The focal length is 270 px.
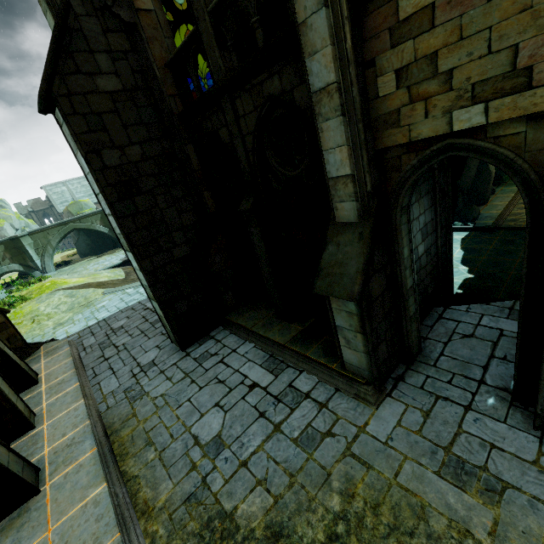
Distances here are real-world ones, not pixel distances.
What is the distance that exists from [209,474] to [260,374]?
2.46 m

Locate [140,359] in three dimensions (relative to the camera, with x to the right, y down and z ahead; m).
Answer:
(-4.52, 3.00, 9.37)

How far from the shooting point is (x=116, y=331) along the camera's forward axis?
471 inches

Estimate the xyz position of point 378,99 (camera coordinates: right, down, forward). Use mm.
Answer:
(1606, -2591, 4094)

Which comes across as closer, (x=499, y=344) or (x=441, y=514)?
(x=441, y=514)

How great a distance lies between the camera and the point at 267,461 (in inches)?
197

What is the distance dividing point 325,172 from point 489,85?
2401 millimetres

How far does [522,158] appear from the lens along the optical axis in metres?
3.28

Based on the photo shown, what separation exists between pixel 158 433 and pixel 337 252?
5.74 metres

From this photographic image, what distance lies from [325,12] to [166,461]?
26.7 feet

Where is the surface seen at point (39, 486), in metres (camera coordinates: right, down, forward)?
(-4.72, 4.36, 5.53)

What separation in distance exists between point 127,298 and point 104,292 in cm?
336

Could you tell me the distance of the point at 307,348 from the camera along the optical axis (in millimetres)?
7031

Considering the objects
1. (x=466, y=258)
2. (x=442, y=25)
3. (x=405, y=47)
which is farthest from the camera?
(x=466, y=258)

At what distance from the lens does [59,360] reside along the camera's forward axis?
1027 centimetres

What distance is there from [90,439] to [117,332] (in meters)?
6.14

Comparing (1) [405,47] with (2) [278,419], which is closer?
(1) [405,47]

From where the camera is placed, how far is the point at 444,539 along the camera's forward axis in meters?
3.49

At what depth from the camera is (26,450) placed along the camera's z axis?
6.52 metres

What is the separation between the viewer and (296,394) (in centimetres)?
619

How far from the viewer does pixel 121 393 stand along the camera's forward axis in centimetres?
796

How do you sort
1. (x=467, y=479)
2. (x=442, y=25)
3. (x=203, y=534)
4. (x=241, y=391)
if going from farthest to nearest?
(x=241, y=391) > (x=203, y=534) > (x=467, y=479) > (x=442, y=25)

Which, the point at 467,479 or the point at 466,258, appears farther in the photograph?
the point at 466,258
